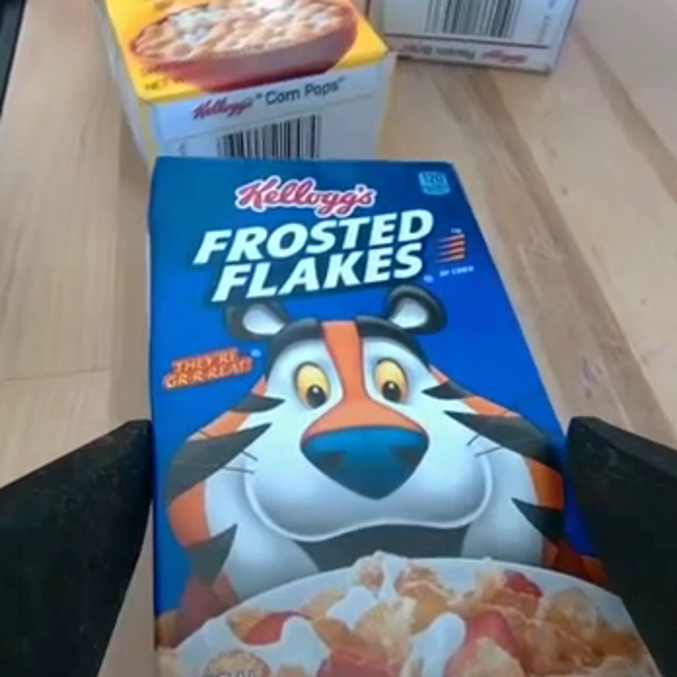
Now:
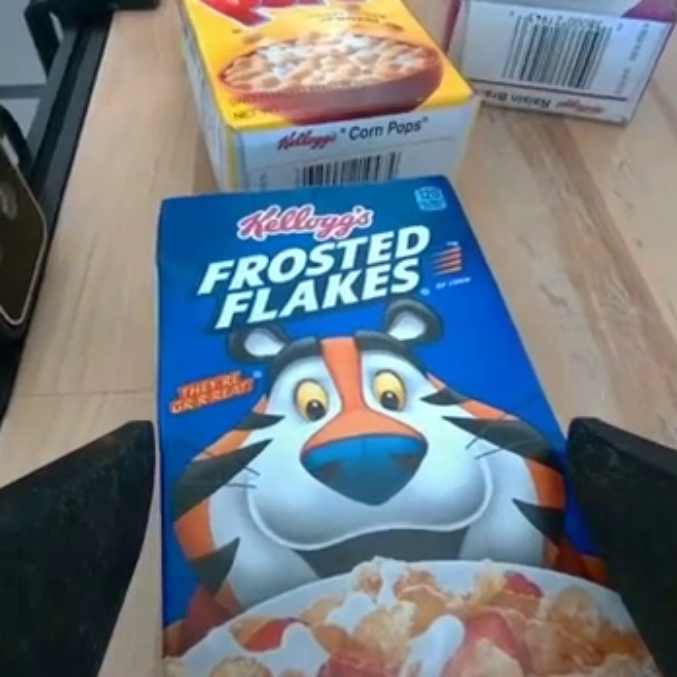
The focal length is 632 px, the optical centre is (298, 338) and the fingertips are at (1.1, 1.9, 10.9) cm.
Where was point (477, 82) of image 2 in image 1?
[401, 37]
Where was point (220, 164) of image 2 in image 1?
[140, 137]
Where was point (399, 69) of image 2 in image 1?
[314, 28]
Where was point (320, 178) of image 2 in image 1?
[241, 145]
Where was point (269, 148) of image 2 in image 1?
[185, 118]
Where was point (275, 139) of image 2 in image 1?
[190, 108]
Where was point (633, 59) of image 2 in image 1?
[552, 5]
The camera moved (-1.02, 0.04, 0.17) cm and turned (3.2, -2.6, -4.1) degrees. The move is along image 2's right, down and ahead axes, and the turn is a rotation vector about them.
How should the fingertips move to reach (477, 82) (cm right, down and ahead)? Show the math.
Match in image 1: (401, 37)
Lens distortion: small
Corrected for the turn = (401, 37) rotated by (-3.2, 2.6, 4.1) degrees = (448, 86)
Shift in x = 448 - 477 = -29 px
Pixels from centre = 448 - 298 = 150 px
Depth = (focal length * move right - pixels from centre * move ahead) / shift = (632 * (-1.02) - 150 * 0.17) / (-29) = (-644.64 - 25.5) / (-29) = -670.14 / (-29) = 23.1 cm
Right of the camera = (x - centre x) * depth / focal length = (477 - 298) * 23.1 / 632 = 6.5 cm
Down from the camera = (y - centre y) * depth / focal length = (82 - 338) * 23.1 / 632 = -9.4 cm
Offset = (right, down, depth) - fingertips = (6.5, -9.4, 23.1) - (1.1, 1.9, 10.9) = (5.4, -11.3, 12.2) cm
Between the fingers? no
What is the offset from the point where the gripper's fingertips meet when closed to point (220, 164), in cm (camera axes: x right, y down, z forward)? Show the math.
Match in image 1: (140, 137)
Lens distortion: small
Corrected for the turn = (140, 137) rotated by (-3.2, 2.6, 4.1) degrees = (186, 168)
Shift in x = 186 - 220 = -34 px
Pixels from centre = 186 - 298 = -112 px
Depth = (focal length * move right - pixels from centre * move ahead) / shift = (632 * (-1.02) - (-112) * 0.17) / (-34) = (-644.64 - (-19.04)) / (-34) = -625.6 / (-34) = 18.4 cm
Right of the camera = (x - centre x) * depth / focal length = (220 - 298) * 18.4 / 632 = -2.3 cm
Down from the camera = (y - centre y) * depth / focal length = (164 - 338) * 18.4 / 632 = -5.1 cm
Offset = (right, down, depth) - fingertips = (-2.3, -5.1, 18.4) - (1.1, 1.9, 10.9) = (-3.4, -7.0, 7.5) cm
Between the fingers? no
